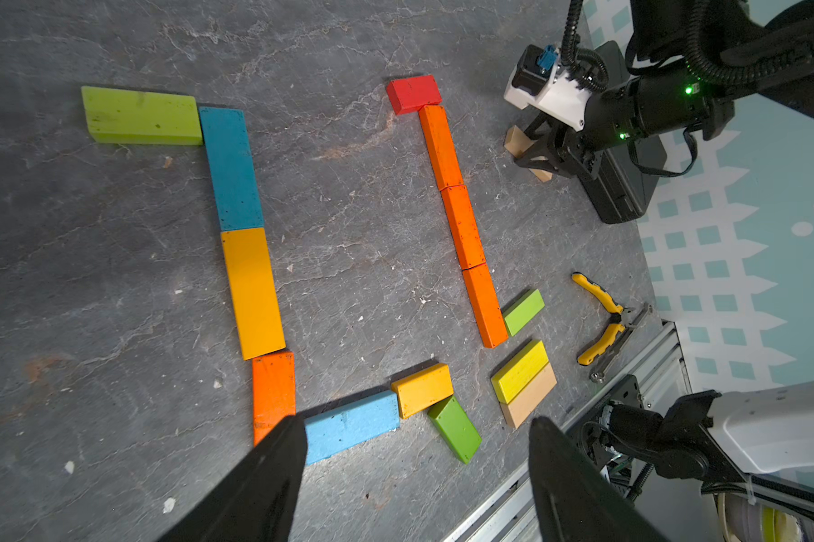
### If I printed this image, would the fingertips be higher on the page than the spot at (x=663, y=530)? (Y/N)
Y

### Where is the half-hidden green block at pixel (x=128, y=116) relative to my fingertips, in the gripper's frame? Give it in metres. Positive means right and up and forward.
(-0.19, 0.08, 0.16)

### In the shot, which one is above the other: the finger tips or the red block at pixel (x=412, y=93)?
the red block at pixel (x=412, y=93)

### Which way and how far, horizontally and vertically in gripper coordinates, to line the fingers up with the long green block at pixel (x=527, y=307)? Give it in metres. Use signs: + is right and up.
(0.14, -0.13)

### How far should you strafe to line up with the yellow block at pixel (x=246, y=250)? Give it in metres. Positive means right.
-0.13

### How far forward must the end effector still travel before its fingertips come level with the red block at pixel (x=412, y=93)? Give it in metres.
0.31

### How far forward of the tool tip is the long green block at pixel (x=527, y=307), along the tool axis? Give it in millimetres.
259

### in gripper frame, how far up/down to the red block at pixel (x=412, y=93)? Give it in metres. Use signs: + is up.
0.09

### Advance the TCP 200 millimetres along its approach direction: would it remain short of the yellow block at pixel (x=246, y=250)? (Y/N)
N

